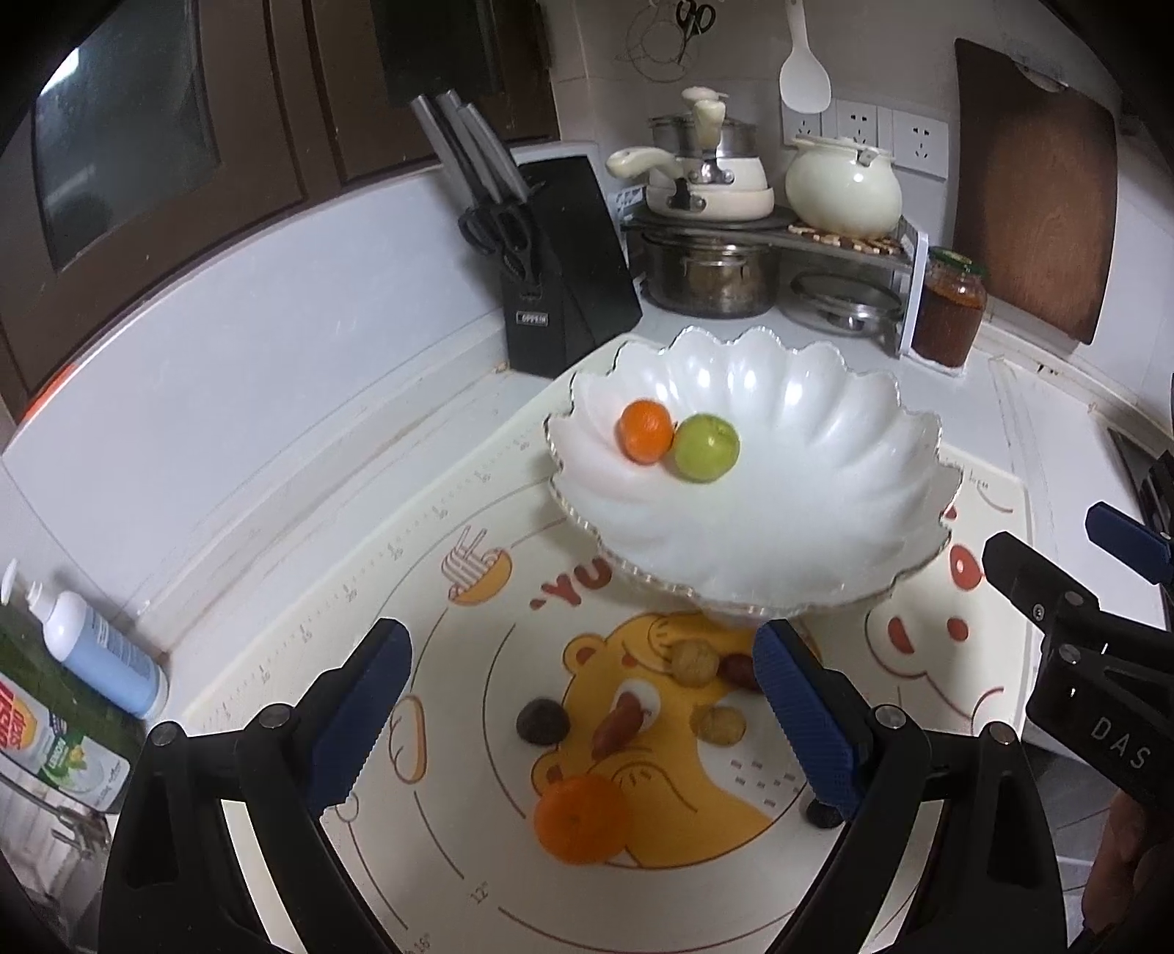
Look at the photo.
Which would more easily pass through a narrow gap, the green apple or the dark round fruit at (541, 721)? The dark round fruit.
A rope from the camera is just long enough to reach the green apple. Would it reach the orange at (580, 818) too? Yes.
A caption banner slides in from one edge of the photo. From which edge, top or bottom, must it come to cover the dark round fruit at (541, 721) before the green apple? Bottom.
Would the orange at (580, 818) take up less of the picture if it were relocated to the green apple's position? Yes.
